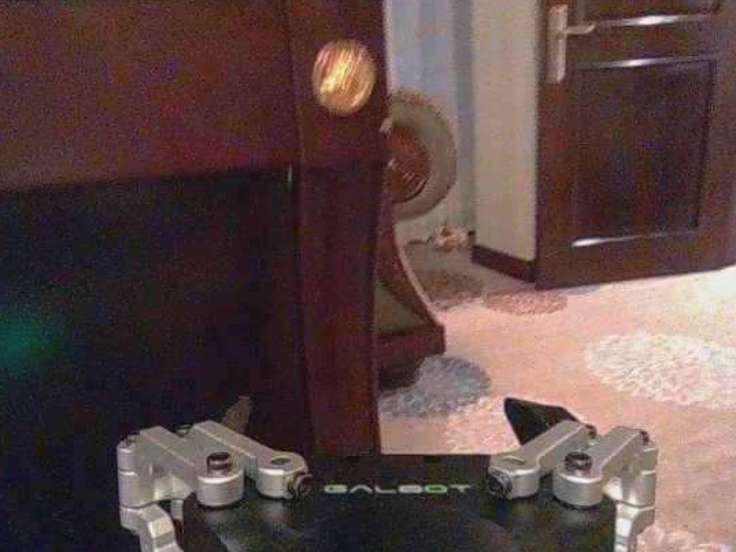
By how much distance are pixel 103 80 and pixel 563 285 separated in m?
1.979

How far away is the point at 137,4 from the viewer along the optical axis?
318 mm

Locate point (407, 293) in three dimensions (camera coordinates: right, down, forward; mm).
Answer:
(95, 43, 1290)

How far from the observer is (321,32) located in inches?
14.06

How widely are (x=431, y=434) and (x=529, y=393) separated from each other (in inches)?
11.83

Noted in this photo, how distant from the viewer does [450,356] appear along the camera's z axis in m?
1.549

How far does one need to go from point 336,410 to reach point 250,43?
0.313 metres

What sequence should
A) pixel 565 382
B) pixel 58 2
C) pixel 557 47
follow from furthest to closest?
pixel 557 47 > pixel 565 382 > pixel 58 2

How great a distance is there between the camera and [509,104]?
216.7 cm

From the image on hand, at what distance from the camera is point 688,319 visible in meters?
1.702

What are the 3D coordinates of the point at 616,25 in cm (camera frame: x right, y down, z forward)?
(85.9, -87.0, 188.0)

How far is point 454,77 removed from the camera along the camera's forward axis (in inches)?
112.43

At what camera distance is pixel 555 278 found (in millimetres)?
2065

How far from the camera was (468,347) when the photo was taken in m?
1.607

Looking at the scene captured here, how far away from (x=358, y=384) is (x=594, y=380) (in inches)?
41.89

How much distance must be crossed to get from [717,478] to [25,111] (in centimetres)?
117.9

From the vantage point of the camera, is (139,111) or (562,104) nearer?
(139,111)

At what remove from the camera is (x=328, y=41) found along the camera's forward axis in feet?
1.181

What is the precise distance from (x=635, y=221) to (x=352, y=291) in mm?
1936

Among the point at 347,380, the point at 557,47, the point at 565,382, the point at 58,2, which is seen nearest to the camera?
the point at 58,2

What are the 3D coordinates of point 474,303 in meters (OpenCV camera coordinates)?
(0.389, 0.101, 1.968)

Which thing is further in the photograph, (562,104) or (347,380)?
(562,104)

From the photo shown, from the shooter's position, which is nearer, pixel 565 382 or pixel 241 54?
pixel 241 54
